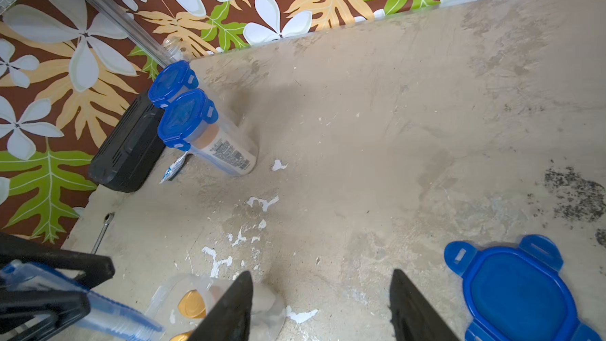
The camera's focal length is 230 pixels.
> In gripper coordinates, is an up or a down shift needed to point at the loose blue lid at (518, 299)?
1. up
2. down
2
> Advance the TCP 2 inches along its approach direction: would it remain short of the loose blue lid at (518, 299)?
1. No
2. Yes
2
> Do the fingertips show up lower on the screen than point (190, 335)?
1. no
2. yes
1
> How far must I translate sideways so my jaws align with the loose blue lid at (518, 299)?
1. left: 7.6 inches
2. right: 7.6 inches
2
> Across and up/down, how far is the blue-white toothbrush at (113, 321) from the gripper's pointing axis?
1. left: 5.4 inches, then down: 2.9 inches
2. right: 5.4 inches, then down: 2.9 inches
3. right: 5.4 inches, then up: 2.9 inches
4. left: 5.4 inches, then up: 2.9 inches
1
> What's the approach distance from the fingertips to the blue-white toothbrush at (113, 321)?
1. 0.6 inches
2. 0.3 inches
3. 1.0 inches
3
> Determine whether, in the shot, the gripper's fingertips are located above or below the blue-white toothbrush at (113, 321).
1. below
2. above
2
